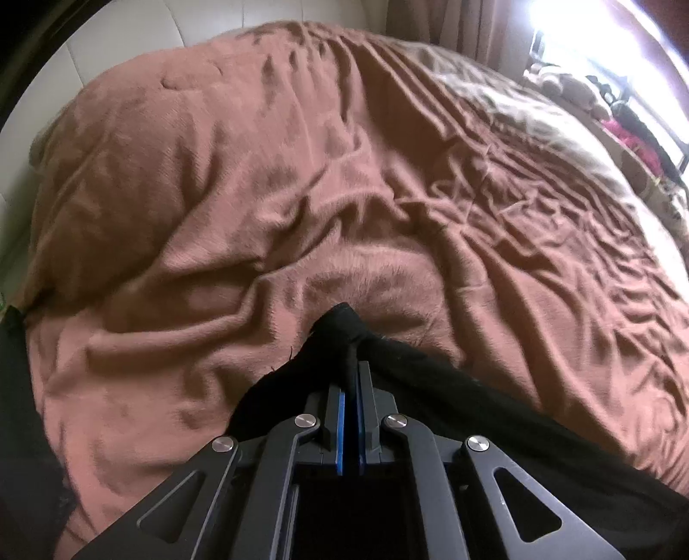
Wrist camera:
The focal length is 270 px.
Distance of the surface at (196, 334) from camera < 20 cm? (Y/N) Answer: Y
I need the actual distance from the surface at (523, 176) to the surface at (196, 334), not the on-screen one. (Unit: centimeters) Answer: 44.6 cm
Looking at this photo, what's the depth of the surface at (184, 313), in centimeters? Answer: 15.0 cm
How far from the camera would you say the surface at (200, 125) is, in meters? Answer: 0.139 m
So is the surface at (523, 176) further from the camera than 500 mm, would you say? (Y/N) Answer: N
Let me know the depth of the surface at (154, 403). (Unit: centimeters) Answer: 13.0 cm
